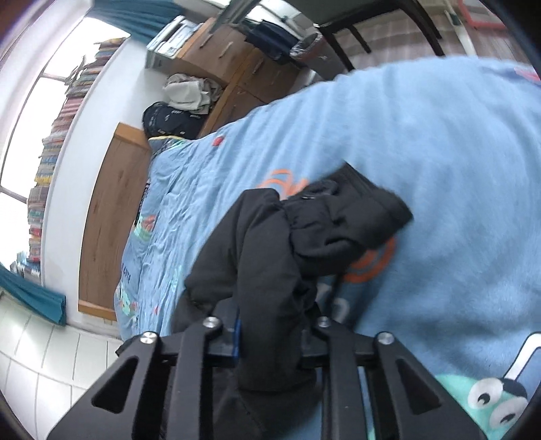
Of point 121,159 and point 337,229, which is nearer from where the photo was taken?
point 337,229

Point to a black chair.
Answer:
(360, 12)

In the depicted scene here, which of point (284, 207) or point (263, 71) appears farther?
point (263, 71)

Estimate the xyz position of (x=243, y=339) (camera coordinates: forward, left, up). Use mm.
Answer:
(83, 11, -50)

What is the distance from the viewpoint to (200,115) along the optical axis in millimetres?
1149

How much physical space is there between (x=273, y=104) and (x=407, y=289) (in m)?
0.34

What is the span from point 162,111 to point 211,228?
3.929 ft

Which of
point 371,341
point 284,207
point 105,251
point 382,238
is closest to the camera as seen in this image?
point 371,341

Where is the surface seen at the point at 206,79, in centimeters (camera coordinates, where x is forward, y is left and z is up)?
(102.0, 38.5, 92.9)

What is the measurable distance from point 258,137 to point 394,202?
254mm

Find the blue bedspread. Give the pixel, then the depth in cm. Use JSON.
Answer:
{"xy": [439, 169], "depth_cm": 8.3}

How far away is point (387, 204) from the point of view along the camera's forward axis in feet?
0.29

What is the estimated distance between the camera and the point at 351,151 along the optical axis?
0.15m

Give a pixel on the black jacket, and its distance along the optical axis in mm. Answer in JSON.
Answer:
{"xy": [263, 270], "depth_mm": 94}

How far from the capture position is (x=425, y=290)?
78mm

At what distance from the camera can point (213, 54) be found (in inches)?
36.33

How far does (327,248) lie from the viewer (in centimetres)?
9.6

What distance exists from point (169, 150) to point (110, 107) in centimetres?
69.4

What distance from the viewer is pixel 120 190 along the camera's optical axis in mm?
1151

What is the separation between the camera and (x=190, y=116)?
1.12 metres
